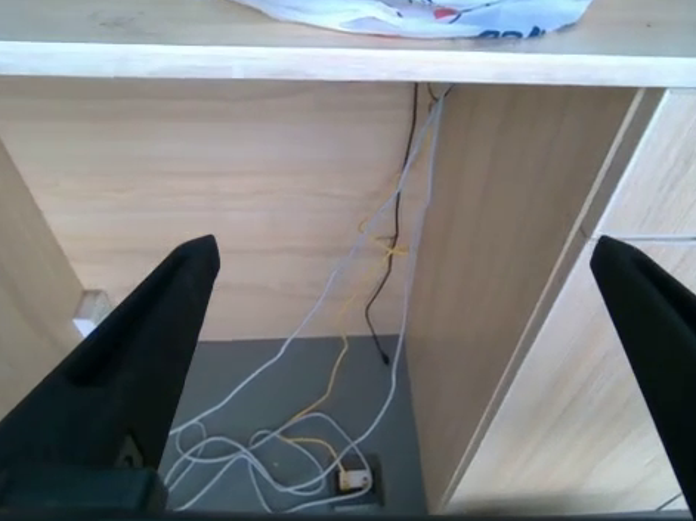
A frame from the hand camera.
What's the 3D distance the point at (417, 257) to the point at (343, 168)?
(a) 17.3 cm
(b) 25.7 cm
b
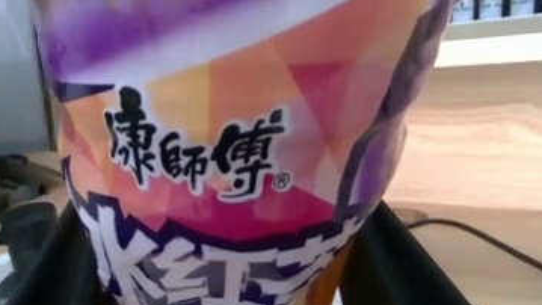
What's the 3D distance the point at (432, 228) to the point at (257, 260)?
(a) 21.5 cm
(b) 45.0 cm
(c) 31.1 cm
b
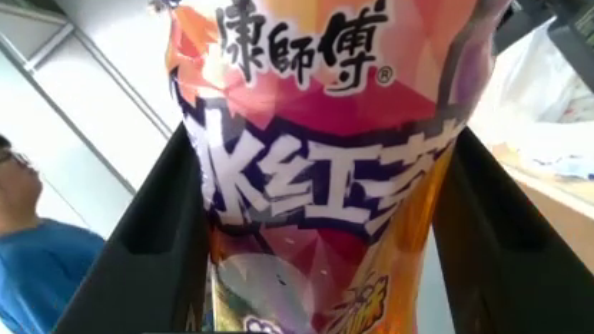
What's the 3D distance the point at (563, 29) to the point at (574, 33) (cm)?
1.2 cm
